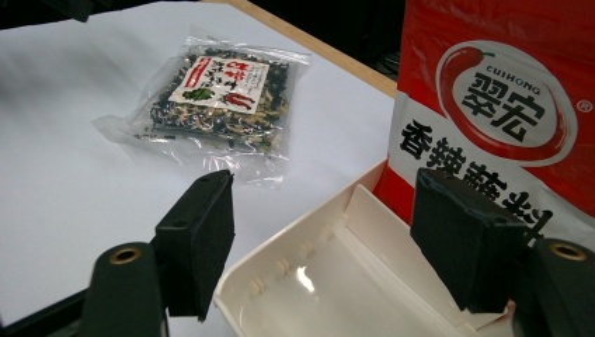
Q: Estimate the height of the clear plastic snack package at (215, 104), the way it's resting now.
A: 25 mm
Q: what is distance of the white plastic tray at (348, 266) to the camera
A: 258 mm
